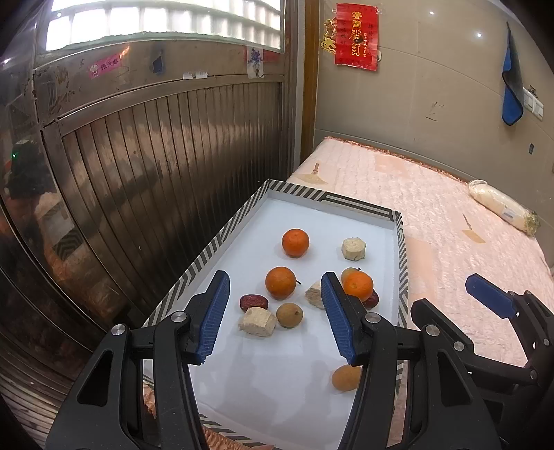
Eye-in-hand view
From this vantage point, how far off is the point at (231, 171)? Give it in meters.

0.476 meters or so.

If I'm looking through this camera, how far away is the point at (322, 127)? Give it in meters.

0.791 meters from the camera.

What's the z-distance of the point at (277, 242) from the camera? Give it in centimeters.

That's 28.5 centimeters.

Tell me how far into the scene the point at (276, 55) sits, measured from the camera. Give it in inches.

Roughly 17.8 inches.

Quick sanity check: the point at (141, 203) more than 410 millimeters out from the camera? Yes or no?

no

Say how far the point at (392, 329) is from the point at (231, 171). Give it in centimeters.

~46.6 centimeters

